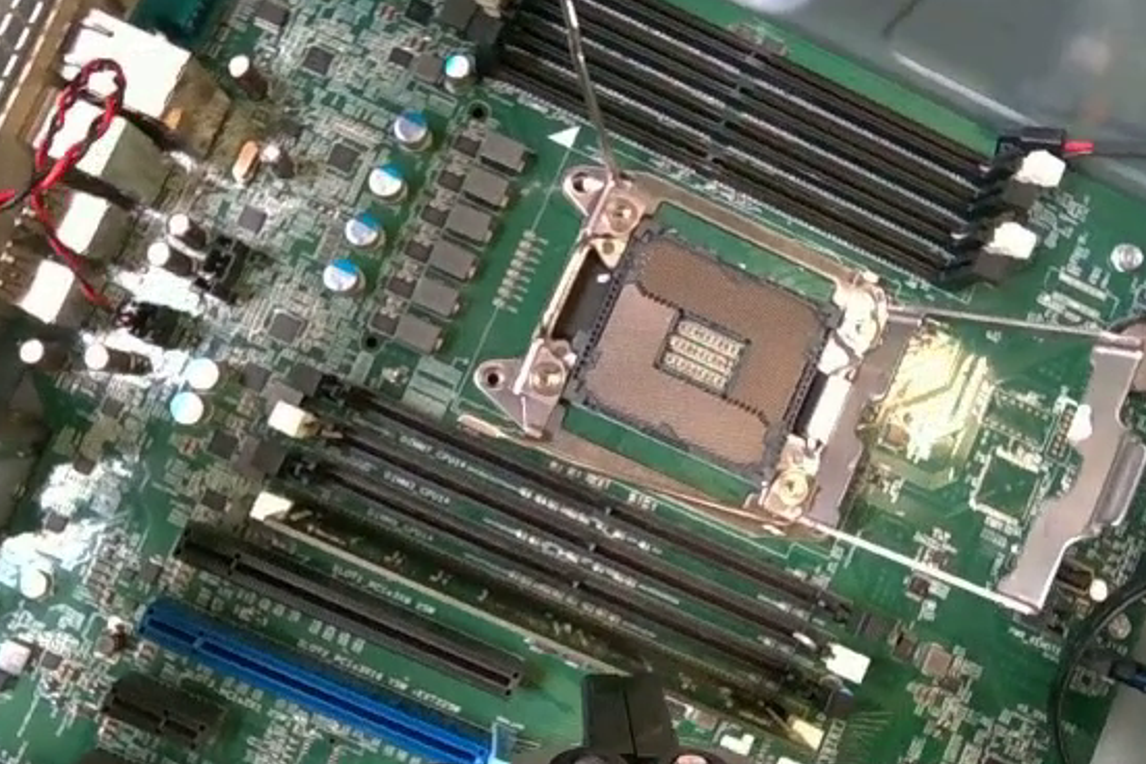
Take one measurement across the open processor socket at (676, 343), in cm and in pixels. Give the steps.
Physical size ~ 8.3 cm
Edge pixels: (555, 290), (843, 418)
Size in the image = sqrt((843 - 555)**2 + (418 - 290)**2) = 315 px
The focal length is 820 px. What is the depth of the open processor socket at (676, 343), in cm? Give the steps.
Distance = focal length * physical size / size in the image = 820 * 8.3 / 315 = 21.6 cm
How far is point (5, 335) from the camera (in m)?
0.199
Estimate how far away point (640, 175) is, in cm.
21.8
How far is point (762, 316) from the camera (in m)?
0.217
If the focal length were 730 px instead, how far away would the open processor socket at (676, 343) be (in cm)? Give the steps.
Distance = focal length * physical size / size in the image = 730 * 8.3 / 315 = 19.2 cm
